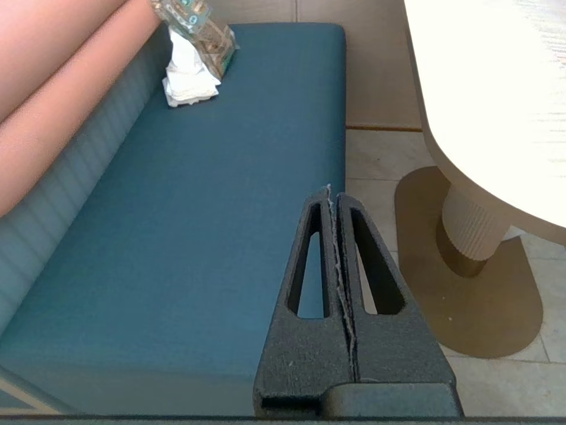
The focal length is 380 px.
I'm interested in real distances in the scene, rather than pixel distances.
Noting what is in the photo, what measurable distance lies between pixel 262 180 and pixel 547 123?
520 mm

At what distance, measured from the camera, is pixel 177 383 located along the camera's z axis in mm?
588

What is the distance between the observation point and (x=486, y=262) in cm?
115.8

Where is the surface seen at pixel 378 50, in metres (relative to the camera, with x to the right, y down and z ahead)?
(0.366, -0.625, 1.465)

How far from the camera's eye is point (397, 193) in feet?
4.515

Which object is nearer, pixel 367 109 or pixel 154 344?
pixel 154 344

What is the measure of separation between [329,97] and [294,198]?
1.284 feet

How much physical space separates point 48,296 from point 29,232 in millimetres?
125

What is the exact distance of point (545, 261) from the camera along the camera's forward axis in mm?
1147

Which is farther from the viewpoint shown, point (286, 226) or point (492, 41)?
point (286, 226)

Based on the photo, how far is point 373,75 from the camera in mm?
1538

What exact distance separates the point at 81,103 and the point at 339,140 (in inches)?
21.23

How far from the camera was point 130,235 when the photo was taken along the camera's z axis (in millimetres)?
726

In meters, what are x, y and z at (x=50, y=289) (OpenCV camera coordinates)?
(-0.395, 0.131, 0.661)

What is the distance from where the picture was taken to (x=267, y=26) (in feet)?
4.390

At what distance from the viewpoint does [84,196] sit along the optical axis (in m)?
0.826

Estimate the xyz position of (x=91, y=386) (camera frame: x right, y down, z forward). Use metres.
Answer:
(-0.319, 0.289, 0.640)

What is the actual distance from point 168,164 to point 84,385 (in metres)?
0.458

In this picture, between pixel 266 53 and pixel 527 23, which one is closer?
pixel 527 23

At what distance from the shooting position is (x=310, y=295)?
0.610 metres

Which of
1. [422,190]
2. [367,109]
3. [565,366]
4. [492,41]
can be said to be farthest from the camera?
[367,109]

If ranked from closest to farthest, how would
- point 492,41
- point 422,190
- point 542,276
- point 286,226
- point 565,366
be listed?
1. point 492,41
2. point 286,226
3. point 565,366
4. point 542,276
5. point 422,190

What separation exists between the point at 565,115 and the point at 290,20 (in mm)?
1206
